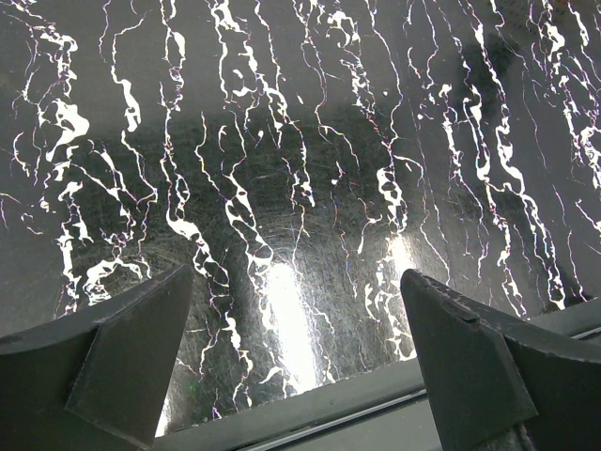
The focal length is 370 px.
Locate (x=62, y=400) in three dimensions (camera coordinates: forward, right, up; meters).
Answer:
(0.068, -0.045, -0.032)

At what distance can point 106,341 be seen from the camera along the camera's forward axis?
0.083m

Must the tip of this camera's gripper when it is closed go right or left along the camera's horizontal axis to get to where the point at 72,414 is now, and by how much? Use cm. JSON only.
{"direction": "left", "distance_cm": 4.3}

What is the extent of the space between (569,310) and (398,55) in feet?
1.205

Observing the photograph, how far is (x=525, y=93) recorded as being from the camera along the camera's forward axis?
467 millimetres

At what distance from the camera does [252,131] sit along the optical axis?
0.371 m

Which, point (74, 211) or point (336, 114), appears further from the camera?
point (336, 114)

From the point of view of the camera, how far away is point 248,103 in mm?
374

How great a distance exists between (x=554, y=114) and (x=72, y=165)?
56.5 cm

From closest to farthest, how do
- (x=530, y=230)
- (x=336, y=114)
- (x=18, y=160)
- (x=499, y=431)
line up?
(x=499, y=431)
(x=18, y=160)
(x=336, y=114)
(x=530, y=230)

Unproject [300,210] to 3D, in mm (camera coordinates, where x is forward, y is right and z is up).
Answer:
(371, -2, 18)

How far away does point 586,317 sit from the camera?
0.444 m

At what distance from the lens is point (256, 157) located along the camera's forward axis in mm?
368

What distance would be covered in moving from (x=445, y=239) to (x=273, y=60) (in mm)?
270

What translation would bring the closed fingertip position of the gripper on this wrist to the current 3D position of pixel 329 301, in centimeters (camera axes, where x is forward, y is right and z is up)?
(21.6, 2.9, -5.3)

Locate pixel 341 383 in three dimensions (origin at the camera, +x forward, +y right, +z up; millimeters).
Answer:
(357, 39, -152)

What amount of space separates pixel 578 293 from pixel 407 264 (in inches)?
9.25

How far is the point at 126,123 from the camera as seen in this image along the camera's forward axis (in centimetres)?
34.2

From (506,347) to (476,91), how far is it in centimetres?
45.4

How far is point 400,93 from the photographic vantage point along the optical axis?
16.56 inches

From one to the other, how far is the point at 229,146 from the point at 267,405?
250 mm

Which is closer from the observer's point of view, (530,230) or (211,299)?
(211,299)

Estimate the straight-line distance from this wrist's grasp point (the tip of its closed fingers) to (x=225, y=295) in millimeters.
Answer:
209

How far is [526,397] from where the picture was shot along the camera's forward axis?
0.227ft

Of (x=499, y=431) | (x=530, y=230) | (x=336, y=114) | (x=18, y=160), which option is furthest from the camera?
(x=530, y=230)

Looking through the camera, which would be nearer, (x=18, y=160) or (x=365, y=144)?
(x=18, y=160)

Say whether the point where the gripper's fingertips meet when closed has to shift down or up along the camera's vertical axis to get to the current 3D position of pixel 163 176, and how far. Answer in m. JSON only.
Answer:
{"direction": "up", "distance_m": 0.069}
